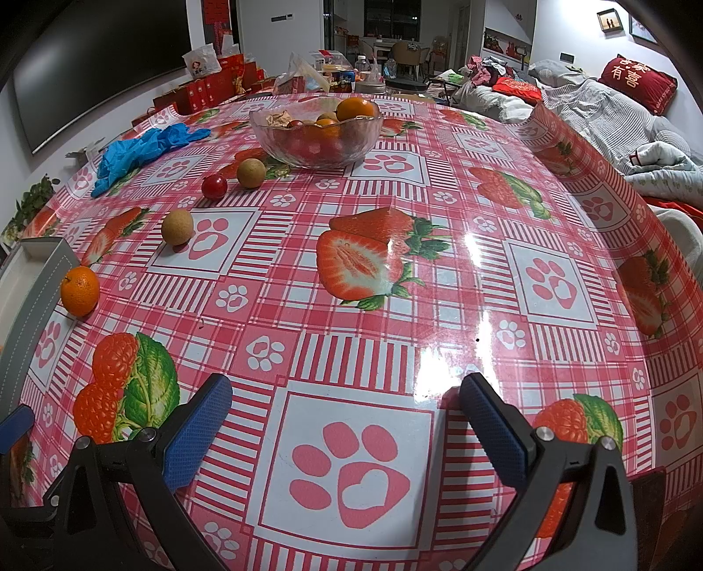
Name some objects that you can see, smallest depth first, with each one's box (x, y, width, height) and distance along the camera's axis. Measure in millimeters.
- red cherry: [201, 173, 26, 27], 188 mm
- clear glass bowl: [250, 96, 133, 73], 197 mm
- white plastic bag: [272, 53, 58, 42], 522 mm
- red gift box: [251, 77, 25, 16], 1930 mm

